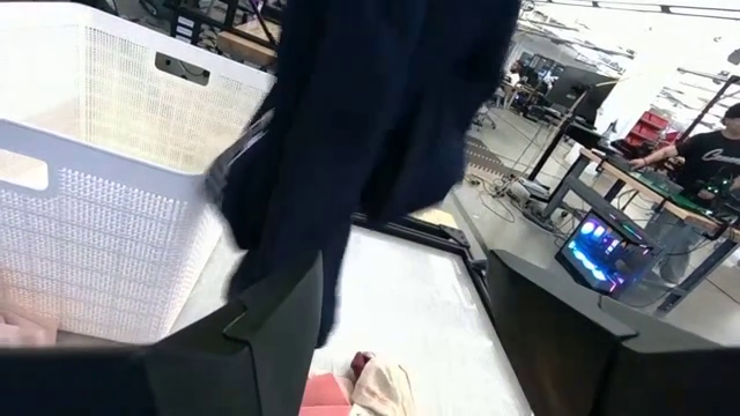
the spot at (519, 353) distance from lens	3 inches
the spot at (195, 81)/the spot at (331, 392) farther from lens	the spot at (195, 81)
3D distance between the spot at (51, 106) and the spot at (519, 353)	25 inches
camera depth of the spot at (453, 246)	31 inches
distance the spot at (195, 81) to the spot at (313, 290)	24 inches
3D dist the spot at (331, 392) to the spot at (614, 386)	14 inches
